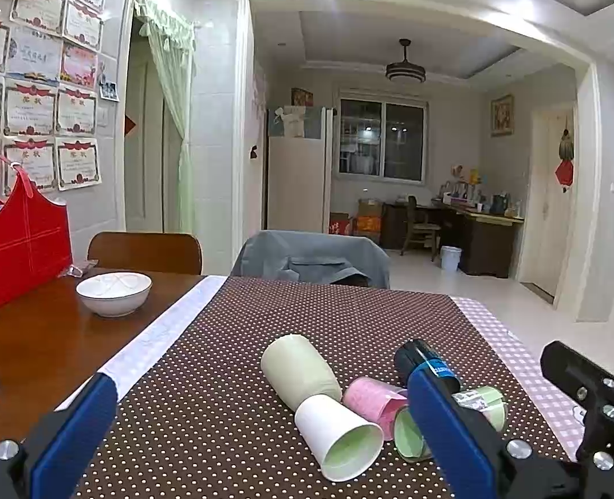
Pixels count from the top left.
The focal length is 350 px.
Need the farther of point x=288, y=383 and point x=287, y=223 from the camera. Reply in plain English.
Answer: Point x=287, y=223, I'd say.
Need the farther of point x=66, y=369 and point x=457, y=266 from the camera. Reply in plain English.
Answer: Point x=457, y=266, I'd say.
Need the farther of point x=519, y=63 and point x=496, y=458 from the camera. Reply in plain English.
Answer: Point x=519, y=63, I'd say.
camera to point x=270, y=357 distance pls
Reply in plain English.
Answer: Depth: 44.1 cm.
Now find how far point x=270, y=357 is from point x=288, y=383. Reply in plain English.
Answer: Looks like 5.2 cm.
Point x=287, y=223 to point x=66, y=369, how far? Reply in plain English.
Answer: Estimated: 375.0 cm.
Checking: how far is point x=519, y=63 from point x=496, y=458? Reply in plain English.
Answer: It comes to 452.3 cm.
